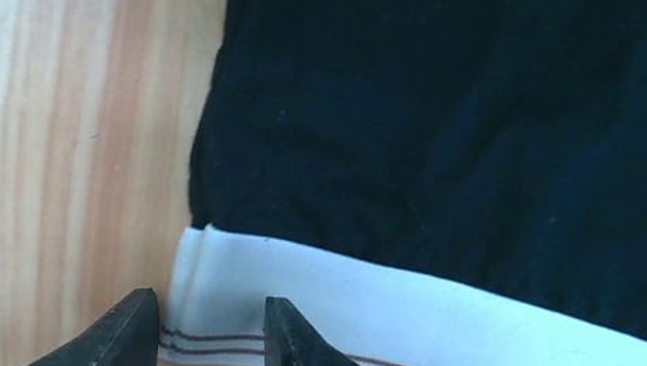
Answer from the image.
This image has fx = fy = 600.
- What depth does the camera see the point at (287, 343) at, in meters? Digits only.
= 0.107
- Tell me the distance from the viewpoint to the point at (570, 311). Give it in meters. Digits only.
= 0.186
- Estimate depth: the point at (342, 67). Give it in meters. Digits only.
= 0.155
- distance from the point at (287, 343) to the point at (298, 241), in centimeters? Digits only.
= 5.0
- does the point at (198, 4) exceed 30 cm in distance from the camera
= No.
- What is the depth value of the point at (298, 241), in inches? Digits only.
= 6.1
